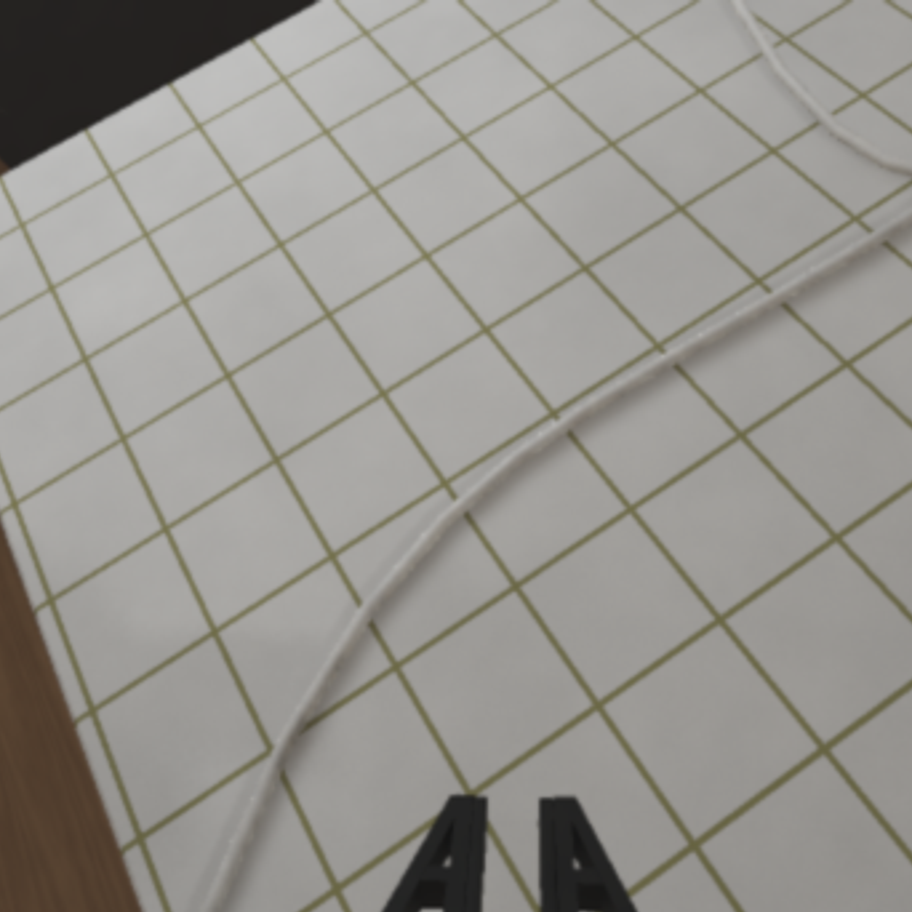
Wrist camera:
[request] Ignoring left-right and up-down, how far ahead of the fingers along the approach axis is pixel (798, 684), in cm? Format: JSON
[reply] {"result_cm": 5.1}
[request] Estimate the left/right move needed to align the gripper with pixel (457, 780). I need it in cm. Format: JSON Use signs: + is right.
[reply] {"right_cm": -1.4}
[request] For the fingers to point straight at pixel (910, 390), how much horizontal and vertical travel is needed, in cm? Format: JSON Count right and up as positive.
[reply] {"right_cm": 10.3, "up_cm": 4.9}
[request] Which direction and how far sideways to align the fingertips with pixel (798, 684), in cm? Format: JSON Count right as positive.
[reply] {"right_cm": 6.5}
